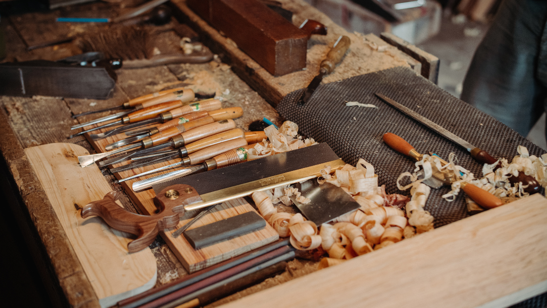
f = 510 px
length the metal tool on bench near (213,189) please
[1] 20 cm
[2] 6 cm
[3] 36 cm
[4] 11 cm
3
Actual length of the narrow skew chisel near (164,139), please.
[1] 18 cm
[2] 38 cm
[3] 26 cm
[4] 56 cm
3
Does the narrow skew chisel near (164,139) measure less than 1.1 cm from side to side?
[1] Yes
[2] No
2
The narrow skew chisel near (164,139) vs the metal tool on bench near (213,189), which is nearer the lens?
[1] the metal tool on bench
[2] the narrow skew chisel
1
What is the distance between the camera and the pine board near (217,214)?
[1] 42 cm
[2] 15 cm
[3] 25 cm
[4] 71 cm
4
